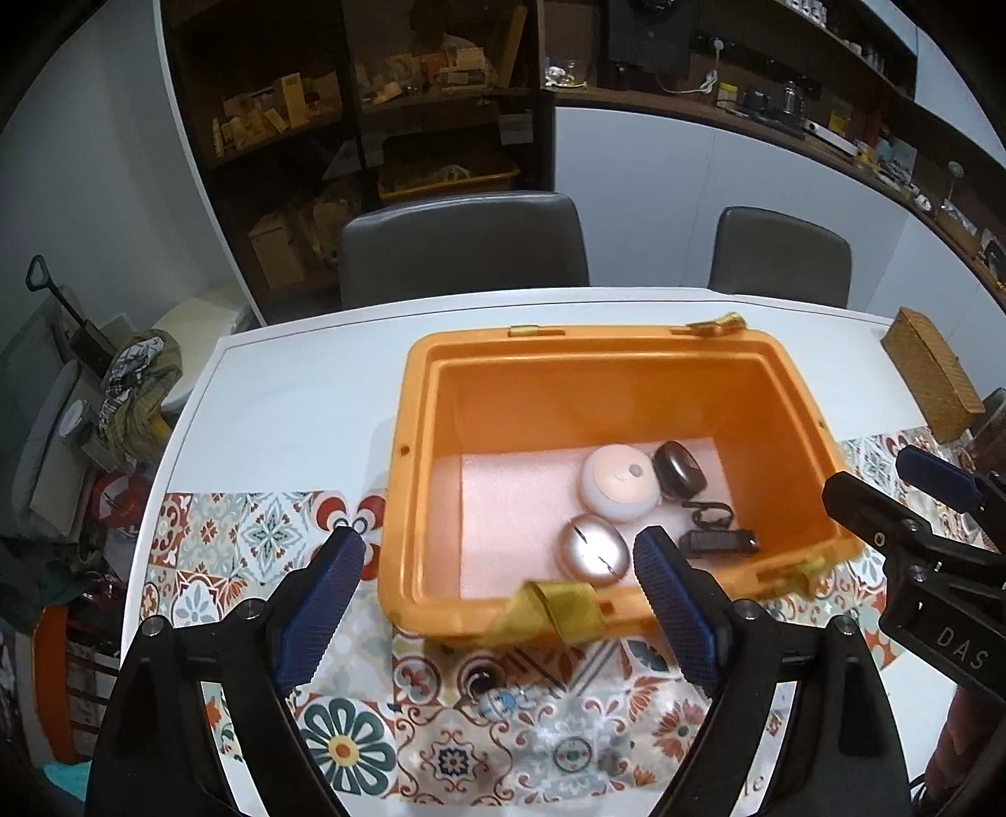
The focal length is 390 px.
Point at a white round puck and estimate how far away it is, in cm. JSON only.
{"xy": [620, 481], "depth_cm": 30.0}
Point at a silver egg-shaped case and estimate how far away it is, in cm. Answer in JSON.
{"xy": [591, 550], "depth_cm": 27.4}
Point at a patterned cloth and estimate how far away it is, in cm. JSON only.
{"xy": [252, 541], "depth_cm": 32.7}
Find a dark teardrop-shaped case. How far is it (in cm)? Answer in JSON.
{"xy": [678, 462], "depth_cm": 29.7}
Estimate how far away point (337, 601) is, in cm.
9.3
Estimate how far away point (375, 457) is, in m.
0.38
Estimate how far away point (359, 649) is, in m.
0.27
